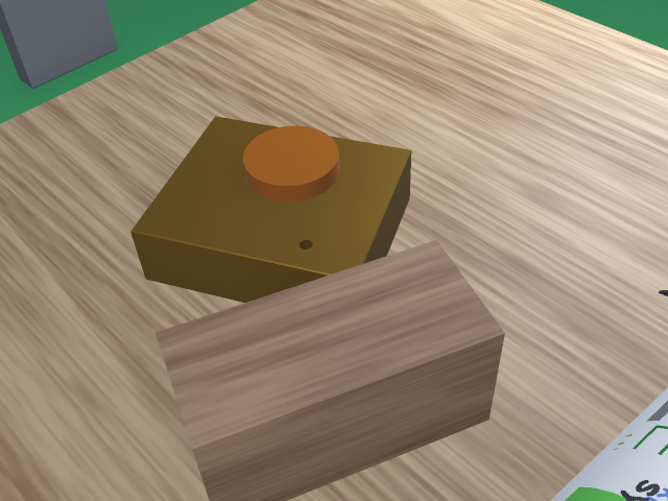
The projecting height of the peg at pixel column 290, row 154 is 0.8 cm.
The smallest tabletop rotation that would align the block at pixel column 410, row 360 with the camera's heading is 70 deg.
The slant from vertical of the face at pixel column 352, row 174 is 90 deg.
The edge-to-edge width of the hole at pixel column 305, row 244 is 0.5 cm.
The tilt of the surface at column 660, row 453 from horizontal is 33 deg.
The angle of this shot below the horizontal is 45 deg.
